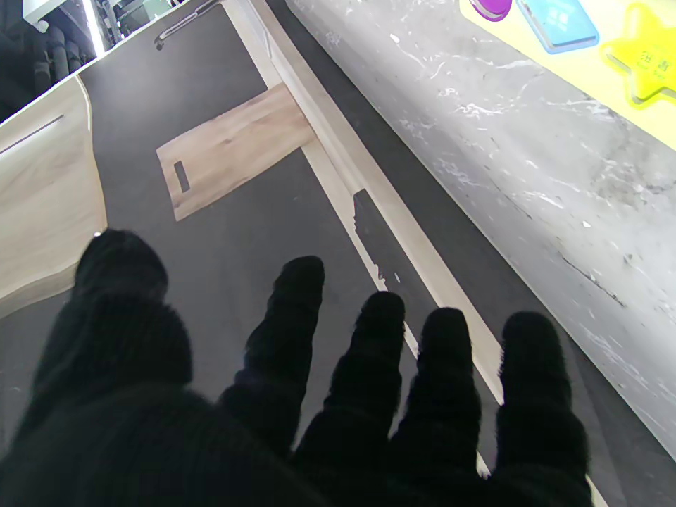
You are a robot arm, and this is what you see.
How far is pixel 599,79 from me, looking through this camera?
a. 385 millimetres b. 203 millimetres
b.
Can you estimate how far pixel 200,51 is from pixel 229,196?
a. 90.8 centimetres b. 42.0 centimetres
b.
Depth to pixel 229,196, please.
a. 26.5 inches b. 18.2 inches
a.
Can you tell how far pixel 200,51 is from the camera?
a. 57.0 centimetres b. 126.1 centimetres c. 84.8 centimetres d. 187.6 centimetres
c.
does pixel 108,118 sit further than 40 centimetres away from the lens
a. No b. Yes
b.
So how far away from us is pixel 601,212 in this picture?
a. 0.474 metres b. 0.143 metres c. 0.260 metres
c.
